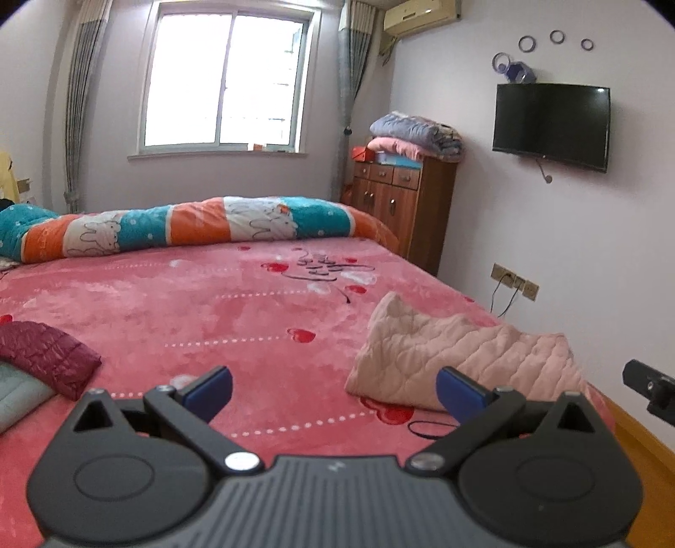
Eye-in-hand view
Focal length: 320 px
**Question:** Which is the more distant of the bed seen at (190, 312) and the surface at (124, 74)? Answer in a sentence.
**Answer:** Given the bed seen at (190, 312) and the surface at (124, 74), the farther one from the lens is the surface at (124, 74).

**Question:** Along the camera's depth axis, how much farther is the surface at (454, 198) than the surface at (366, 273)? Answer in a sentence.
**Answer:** The camera's distance to the surface at (454, 198) is greater than its distance to the surface at (366, 273) by 91.2 cm.

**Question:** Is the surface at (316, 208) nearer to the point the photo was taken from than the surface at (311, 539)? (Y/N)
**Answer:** N

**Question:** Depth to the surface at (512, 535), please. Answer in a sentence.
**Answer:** The surface at (512, 535) appears at a camera distance of 3.7 cm.

